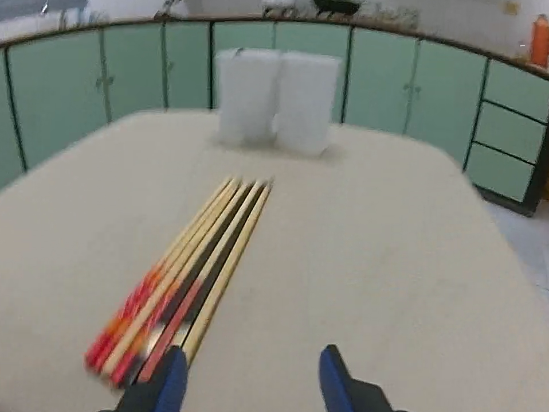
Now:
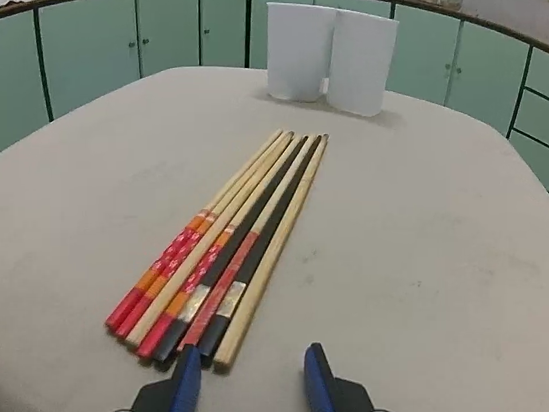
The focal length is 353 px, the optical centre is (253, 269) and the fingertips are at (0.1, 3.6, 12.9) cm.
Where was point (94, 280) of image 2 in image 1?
[72, 324]
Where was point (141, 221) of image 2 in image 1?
[108, 272]
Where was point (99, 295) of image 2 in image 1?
[75, 336]
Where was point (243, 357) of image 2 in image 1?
[191, 382]
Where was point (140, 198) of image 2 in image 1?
[105, 251]
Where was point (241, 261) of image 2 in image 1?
[189, 305]
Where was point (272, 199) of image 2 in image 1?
[215, 249]
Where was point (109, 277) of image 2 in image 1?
[83, 320]
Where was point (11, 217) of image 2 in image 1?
out of view
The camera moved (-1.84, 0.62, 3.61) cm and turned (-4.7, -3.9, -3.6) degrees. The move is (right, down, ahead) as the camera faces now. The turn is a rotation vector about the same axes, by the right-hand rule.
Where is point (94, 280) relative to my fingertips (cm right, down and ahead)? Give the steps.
In image 1: (72, 324)
Lens distortion: too large to triangulate
Depth ≈ 16.1 cm
Right of the camera ≈ -7.8 cm
Down from the camera ≈ 0.6 cm
Offset = (right, down, depth) - fingertips = (-7.8, 0.6, 16.1) - (0.1, 3.6, 12.9) = (-7.9, -3.0, 3.2) cm
Between the fingers? no
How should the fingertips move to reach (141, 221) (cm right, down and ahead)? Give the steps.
In image 1: (108, 272)
Lens distortion: too large to triangulate
Depth ≈ 19.8 cm
Right of the camera ≈ -6.6 cm
Down from the camera ≈ -2.8 cm
Offset = (right, down, depth) - fingertips = (-6.6, -2.8, 19.8) - (0.1, 3.6, 12.9) = (-6.7, -6.4, 6.9) cm
Between the fingers? no
